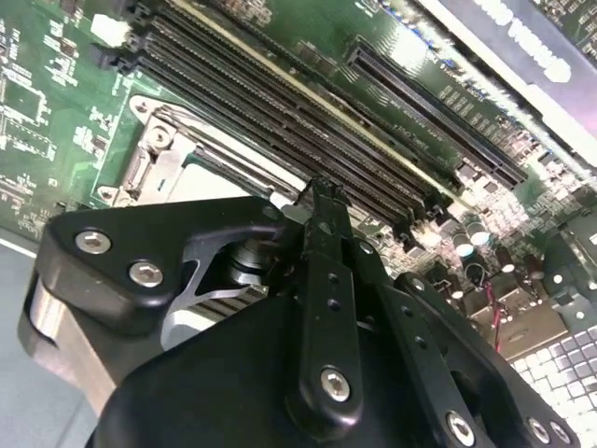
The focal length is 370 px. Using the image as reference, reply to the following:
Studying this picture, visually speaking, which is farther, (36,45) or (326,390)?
(36,45)

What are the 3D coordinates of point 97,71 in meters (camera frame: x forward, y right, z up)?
(0.147, -0.080, 0.061)

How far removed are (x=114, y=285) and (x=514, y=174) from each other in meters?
0.150

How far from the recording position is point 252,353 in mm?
69

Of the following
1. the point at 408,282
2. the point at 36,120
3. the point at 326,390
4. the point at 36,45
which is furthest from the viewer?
the point at 36,120

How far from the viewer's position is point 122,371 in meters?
0.062

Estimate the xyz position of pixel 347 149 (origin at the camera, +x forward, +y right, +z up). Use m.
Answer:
(0.158, 0.022, 0.031)

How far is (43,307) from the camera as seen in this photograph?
0.234 feet

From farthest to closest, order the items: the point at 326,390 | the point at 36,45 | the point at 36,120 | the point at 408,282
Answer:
the point at 36,120, the point at 36,45, the point at 408,282, the point at 326,390

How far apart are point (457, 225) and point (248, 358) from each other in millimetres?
121

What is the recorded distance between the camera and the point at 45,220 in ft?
0.663

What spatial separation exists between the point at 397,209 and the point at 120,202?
0.135m

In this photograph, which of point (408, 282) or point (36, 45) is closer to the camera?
point (408, 282)

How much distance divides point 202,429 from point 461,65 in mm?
76

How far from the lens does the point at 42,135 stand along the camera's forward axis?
168 mm

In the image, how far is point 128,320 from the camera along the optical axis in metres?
0.067

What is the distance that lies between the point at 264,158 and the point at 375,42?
6.4 centimetres

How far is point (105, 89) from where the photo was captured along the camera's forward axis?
15.1cm

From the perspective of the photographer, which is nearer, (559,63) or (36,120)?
(559,63)

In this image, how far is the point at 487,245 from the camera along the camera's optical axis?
0.611 feet

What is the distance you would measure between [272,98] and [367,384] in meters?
0.111

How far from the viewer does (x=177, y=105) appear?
0.500 ft

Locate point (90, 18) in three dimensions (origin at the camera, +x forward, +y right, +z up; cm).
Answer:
(13.5, -7.6, 7.5)
